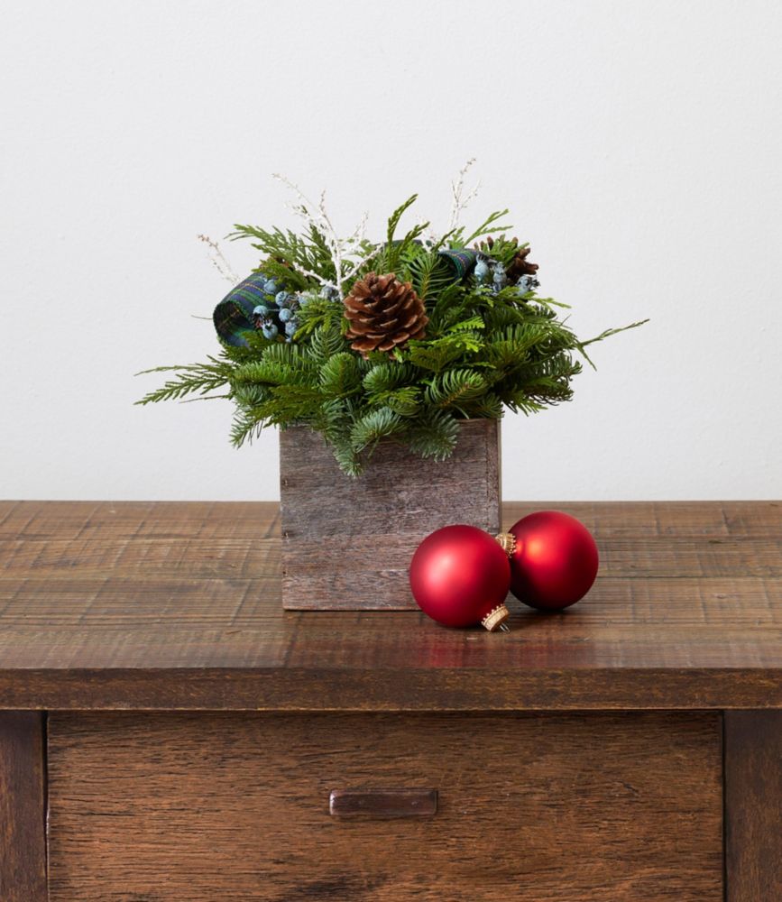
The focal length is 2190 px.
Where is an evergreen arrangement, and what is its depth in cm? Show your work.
Location: (383, 334)
Edge pixels: (149, 370), (639, 323)
Size in the image = √((639 − 149)² + (370 − 323)²) = 492 px
Real size ≈ 34.0 cm
Depth = focal length × real size / size in the image = 2190 × 34.0 / 492 = 151.3 cm
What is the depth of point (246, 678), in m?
1.426
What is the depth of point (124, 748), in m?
1.481
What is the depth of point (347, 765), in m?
1.471
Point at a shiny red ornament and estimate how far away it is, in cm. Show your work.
Location: (461, 577)
Edge pixels: (427, 536), (505, 629)
Size in the image = √((505 − 427)² + (629 − 536)²) = 121 px
Real size ≈ 8.2 cm
Depth = focal length × real size / size in the image = 2190 × 8.2 / 121 = 148.4 cm
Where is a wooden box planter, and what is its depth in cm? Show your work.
Location: (375, 515)
Edge pixels: (283, 558), (498, 457)
Size in the image = √((498 − 283)² + (558 − 457)²) = 238 px
Real size ≈ 16.6 cm
Depth = focal length × real size / size in the image = 2190 × 16.6 / 238 = 152.7 cm
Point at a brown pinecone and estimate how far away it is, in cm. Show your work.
Location: (383, 314)
Edge pixels: (350, 321), (423, 305)
Size in the image = √((423 − 350)² + (321 − 305)²) = 75 px
Real size ≈ 5.0 cm
Depth = focal length × real size / size in the image = 2190 × 5.0 / 75 = 146.0 cm
